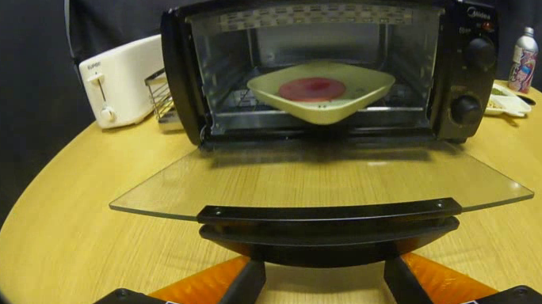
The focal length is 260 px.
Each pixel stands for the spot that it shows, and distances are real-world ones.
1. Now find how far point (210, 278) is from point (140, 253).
Best guess: 14.3 centimetres.
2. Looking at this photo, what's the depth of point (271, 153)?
31.8 centimetres from the camera.
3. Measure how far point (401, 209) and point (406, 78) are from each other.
Looks like 27.1 centimetres.
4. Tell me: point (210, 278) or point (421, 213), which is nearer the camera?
Going with point (421, 213).
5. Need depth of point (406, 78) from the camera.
Approximately 29.4 centimetres.
